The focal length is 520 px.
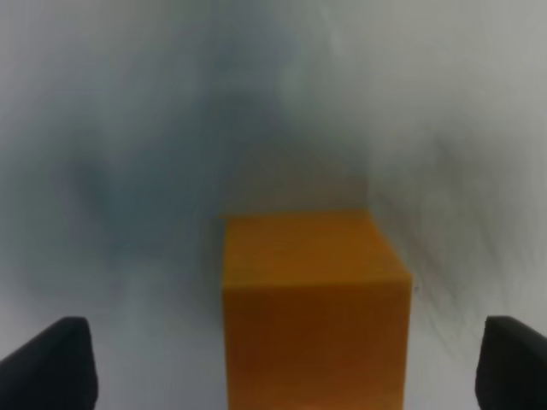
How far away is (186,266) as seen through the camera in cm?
15.3

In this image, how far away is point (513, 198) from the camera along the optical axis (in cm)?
15.3

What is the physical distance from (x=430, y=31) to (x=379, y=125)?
0.091 feet

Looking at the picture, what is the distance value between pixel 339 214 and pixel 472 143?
0.042 m

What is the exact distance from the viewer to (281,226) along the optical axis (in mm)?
144

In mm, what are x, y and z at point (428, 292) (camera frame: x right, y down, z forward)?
(48, 28, 160)

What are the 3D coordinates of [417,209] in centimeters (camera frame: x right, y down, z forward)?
(4.2, 0.2, 15.2)

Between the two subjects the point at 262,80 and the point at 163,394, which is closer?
the point at 262,80

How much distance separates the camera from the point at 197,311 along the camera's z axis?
0.158 m

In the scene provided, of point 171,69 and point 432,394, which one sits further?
point 432,394

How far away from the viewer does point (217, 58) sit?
5.41 inches

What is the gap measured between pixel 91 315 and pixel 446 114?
4.64 inches

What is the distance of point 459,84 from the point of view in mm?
143

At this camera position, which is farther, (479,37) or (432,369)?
(432,369)

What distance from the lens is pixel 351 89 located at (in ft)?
0.465

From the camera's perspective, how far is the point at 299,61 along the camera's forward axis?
0.139 metres
